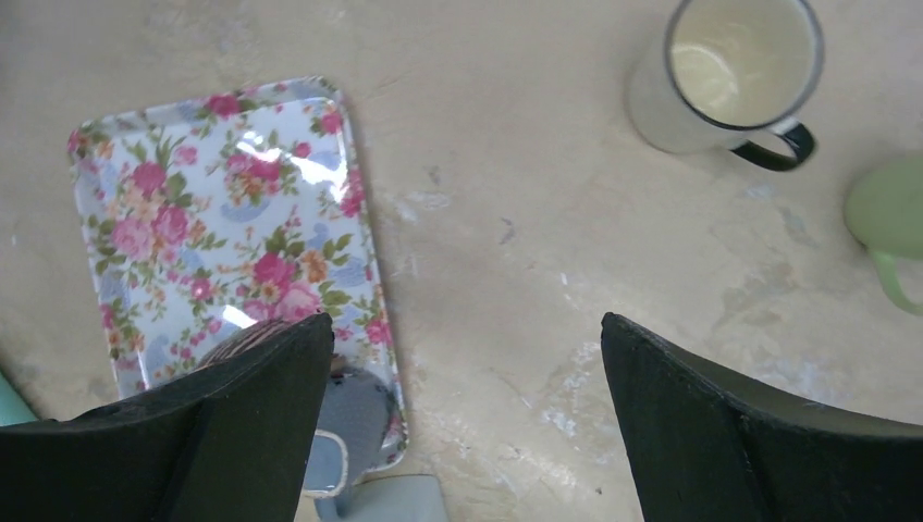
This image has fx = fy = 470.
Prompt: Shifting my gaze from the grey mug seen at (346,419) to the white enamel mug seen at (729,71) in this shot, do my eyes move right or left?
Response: right

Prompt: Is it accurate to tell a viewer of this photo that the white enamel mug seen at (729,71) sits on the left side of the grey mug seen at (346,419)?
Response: no

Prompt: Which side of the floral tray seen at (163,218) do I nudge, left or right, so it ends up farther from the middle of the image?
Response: right

